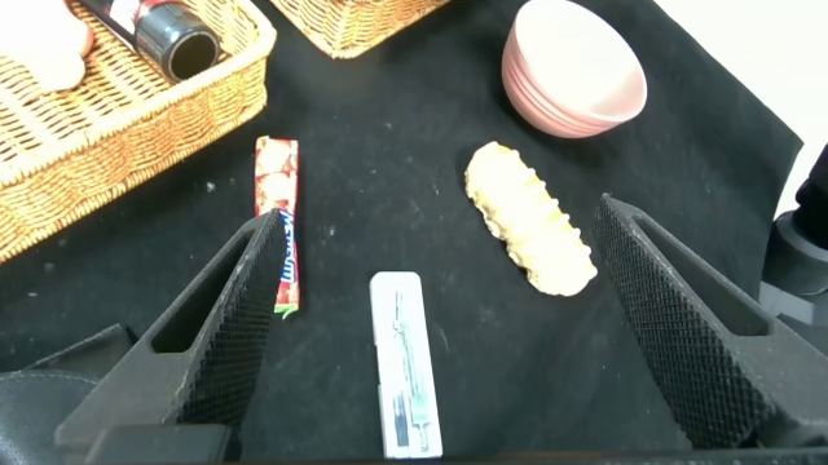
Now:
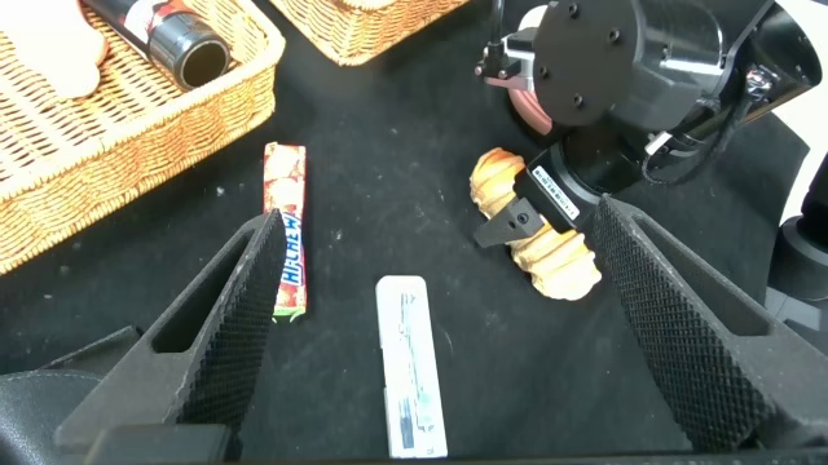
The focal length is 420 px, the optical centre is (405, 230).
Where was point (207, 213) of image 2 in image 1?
[197, 209]
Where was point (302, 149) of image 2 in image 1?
[294, 143]
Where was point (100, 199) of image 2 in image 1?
[86, 194]
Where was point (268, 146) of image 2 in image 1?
[259, 140]
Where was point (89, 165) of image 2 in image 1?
[74, 160]
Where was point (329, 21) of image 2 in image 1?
[321, 12]
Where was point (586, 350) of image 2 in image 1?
[582, 346]
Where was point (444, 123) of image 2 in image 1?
[439, 117]
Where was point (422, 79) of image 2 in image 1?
[416, 72]
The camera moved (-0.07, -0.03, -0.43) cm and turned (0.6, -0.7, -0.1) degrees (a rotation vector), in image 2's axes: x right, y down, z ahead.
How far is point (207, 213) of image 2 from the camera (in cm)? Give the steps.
In image 1: (197, 209)
Lens distortion: small
Corrected for the turn = (197, 209) rotated by (-0.6, 0.7, 0.1) degrees = (203, 213)
Shift in x = 203 - 207 = -4 px, too small to triangulate
Depth by eye ≈ 29.0 cm
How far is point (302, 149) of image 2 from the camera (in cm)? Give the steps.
In image 1: (294, 143)
Lens distortion: small
Corrected for the turn = (294, 143) rotated by (-0.6, 0.7, 0.1) degrees = (300, 148)
Shift in x = 300 - 302 = -2 px, too small to triangulate
Depth by eye ≈ 31.4 cm
